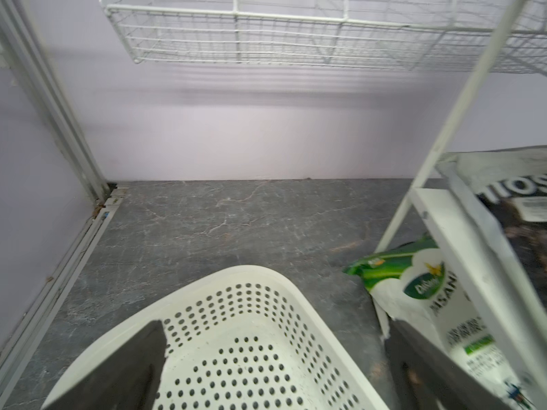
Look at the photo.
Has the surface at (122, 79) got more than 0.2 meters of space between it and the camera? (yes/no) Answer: Yes
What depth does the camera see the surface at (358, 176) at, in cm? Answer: About 56.0 centimeters
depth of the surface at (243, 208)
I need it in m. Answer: About 0.467 meters
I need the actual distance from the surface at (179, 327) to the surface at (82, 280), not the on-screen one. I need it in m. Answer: About 0.201 meters
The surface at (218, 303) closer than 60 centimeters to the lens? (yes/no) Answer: Yes
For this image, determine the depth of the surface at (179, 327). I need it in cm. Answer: About 26.0 centimeters
